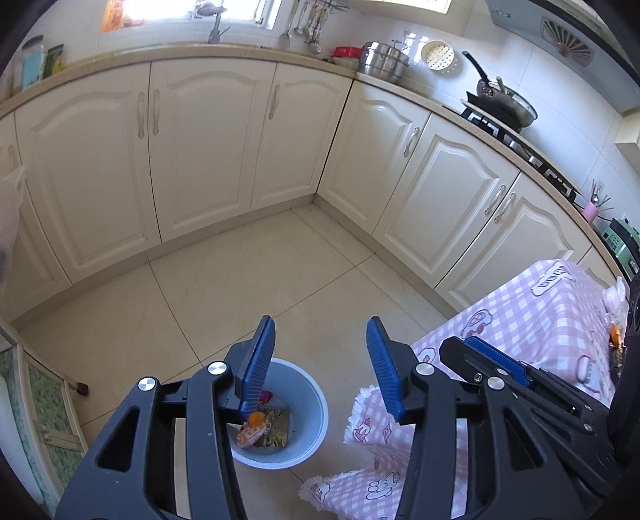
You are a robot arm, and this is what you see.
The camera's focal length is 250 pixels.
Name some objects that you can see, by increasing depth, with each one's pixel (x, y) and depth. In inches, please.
- light blue plastic bucket: [307, 403]; 19.9 in
- snack wrapper: [252, 431]; 20.0 in
- white cabinet: [206, 117]; 24.3 in
- white cabinet: [453, 183]; 32.3 in
- white cabinet: [306, 105]; 33.9 in
- white cabinet: [377, 133]; 37.8 in
- stainless steel pot: [385, 62]; 39.6 in
- red container: [352, 52]; 44.3 in

